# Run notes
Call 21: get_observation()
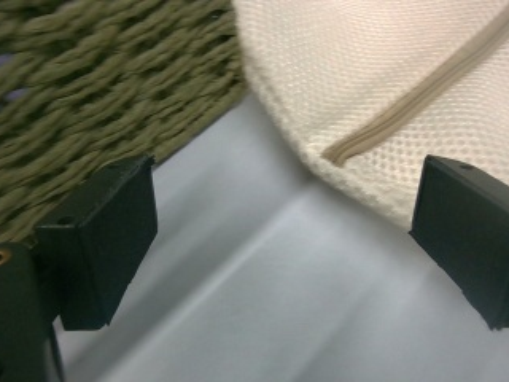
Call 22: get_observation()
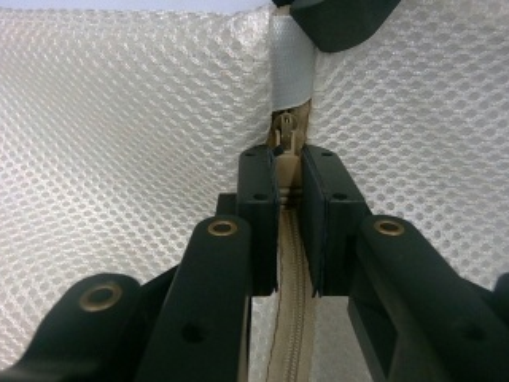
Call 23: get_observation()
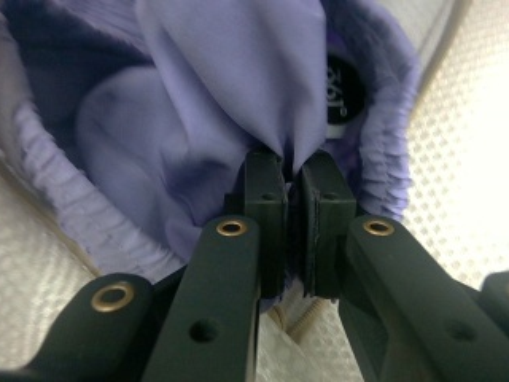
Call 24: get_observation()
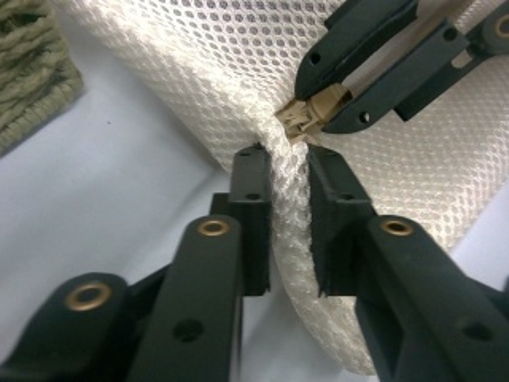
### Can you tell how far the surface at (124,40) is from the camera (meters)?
0.094

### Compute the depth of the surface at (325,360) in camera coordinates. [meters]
0.103

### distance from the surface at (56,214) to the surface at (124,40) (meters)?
0.056

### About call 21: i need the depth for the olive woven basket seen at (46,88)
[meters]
0.102

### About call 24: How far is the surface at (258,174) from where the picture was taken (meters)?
0.073

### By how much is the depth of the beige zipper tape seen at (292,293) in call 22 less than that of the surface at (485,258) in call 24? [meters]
0.023

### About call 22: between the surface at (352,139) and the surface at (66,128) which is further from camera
surface at (66,128)

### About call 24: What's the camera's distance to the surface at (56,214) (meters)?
0.108

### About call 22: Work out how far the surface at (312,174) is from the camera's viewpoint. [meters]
0.090

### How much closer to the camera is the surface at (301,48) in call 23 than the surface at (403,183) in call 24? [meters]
0.043

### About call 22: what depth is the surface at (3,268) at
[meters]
0.143

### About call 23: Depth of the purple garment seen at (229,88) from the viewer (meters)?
0.078

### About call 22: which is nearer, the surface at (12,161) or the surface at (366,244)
surface at (366,244)

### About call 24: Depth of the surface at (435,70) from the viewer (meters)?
0.084

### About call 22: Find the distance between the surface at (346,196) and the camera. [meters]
0.078

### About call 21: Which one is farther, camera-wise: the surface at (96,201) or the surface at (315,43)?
surface at (315,43)

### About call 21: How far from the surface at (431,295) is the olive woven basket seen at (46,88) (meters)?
0.138

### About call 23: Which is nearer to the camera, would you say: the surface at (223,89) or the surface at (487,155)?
surface at (223,89)

